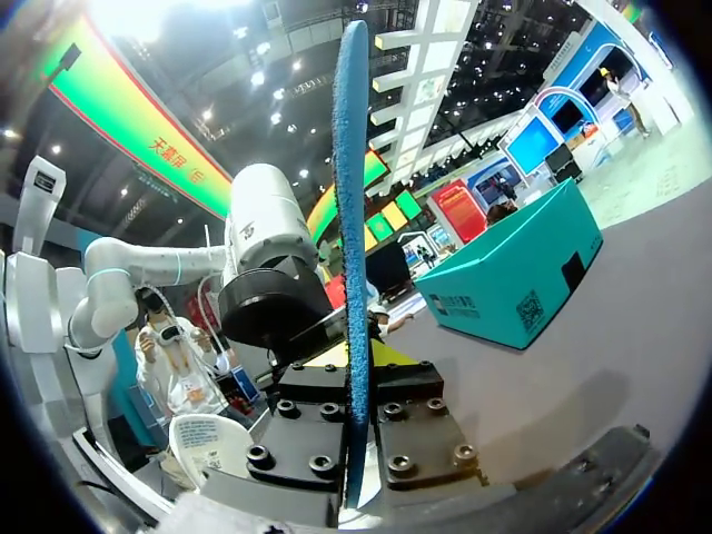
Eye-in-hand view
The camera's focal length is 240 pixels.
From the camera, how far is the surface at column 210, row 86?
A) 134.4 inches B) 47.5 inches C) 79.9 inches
A) 134.4 inches
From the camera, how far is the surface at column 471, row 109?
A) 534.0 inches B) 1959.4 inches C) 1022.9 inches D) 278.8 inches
D) 278.8 inches
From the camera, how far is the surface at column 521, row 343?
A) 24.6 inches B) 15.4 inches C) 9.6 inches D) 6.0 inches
C) 9.6 inches
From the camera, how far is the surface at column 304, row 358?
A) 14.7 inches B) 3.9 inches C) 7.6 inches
C) 7.6 inches
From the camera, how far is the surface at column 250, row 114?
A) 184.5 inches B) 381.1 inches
A) 184.5 inches
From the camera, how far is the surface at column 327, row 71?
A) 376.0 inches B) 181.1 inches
B) 181.1 inches
